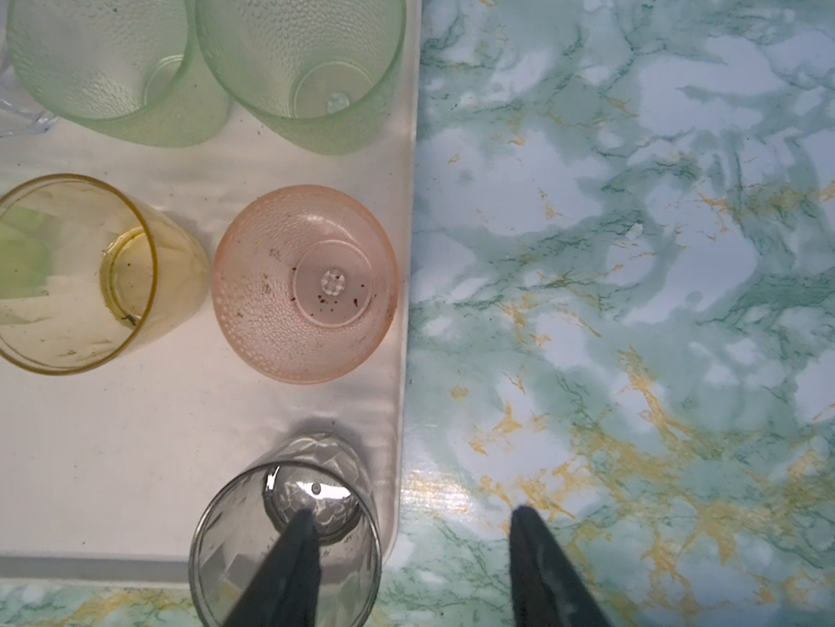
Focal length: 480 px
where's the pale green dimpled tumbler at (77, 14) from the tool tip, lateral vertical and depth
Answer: left 13.3 cm, then up 8.1 cm, then forward 15.6 cm
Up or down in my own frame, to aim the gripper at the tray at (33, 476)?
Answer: down
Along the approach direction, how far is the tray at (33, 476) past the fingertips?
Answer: 12.2 cm
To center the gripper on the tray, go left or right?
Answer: left
